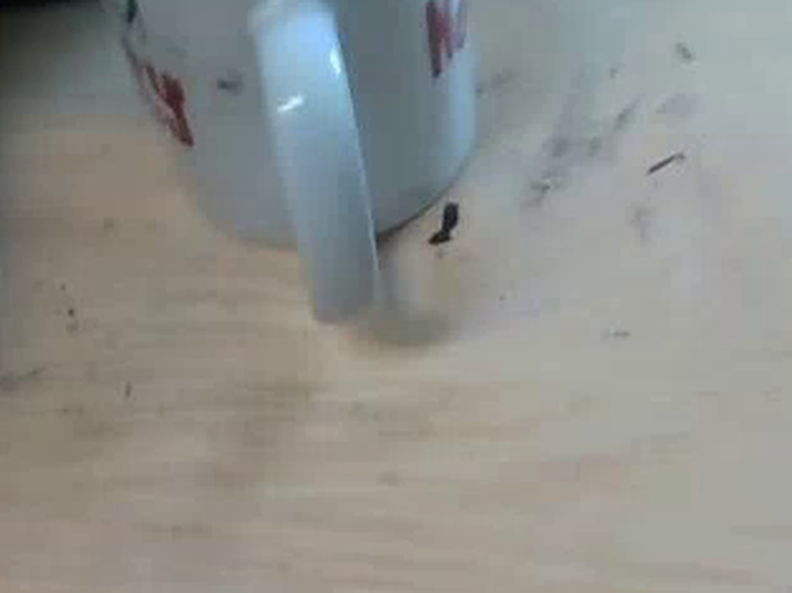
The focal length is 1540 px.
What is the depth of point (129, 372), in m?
0.372
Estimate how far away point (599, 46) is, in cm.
40.6
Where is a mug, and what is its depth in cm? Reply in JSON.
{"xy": [278, 13], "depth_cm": 30.8}
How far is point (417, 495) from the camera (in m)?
0.344
